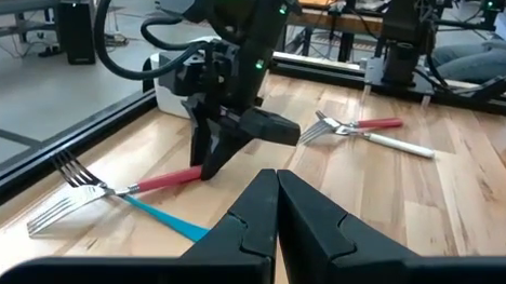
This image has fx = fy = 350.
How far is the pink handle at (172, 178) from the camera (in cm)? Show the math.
True size ≈ 6.7 cm
Edge pixels: (139, 188), (200, 171)
Apparent size = √((200 − 139)² + (188 − 171)²) = 63 px
Distance from the camera = focal length × true size ÷ apparent size = 350 × 6.7 ÷ 63 = 37.2 cm
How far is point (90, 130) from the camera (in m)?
0.433
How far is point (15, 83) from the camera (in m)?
2.811
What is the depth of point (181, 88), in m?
0.323
